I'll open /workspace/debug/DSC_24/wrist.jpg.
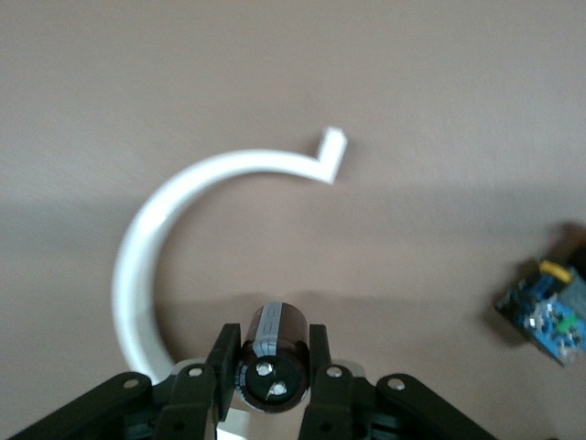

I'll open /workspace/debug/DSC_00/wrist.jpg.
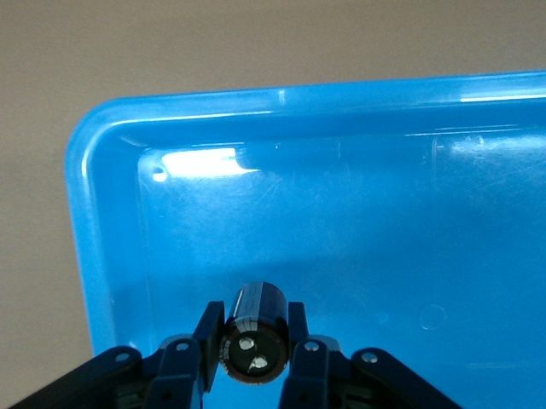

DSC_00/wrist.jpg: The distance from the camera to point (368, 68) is 18 centimetres.
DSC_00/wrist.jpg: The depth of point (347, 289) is 20 centimetres.
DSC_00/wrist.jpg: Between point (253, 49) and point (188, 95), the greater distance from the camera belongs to point (253, 49).
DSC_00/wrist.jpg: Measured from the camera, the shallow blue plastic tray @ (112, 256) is 18 centimetres away.
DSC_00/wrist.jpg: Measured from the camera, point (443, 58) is 17 centimetres away.
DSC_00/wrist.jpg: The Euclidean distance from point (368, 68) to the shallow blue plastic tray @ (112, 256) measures 17 centimetres.
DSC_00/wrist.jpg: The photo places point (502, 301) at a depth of 19 centimetres.
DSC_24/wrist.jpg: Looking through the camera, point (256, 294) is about 21 centimetres away.
